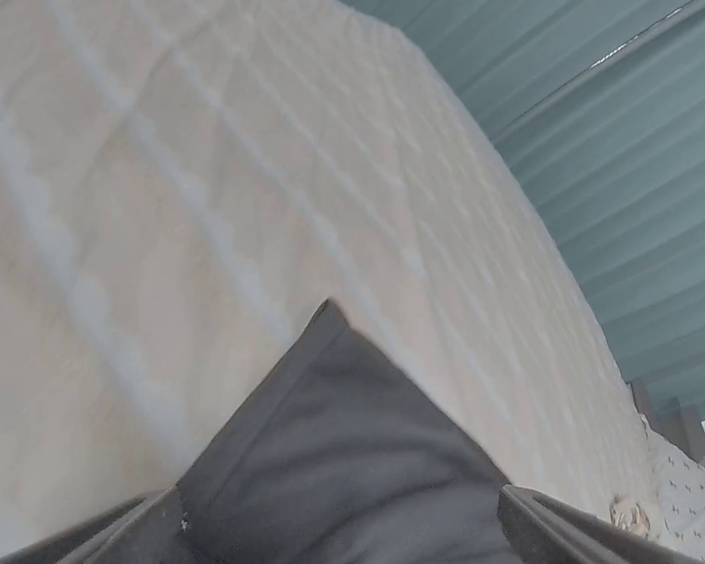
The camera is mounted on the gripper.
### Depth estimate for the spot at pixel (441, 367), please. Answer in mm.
Roughly 265 millimeters.

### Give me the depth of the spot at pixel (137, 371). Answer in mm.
Roughly 125 millimeters.

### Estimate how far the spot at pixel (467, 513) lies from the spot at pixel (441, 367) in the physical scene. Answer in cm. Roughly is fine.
Roughly 11 centimeters.

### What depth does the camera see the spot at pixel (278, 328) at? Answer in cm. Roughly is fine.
Roughly 18 centimeters.

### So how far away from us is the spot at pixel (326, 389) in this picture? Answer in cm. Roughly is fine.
Roughly 18 centimeters.

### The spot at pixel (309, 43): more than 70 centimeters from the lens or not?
No.

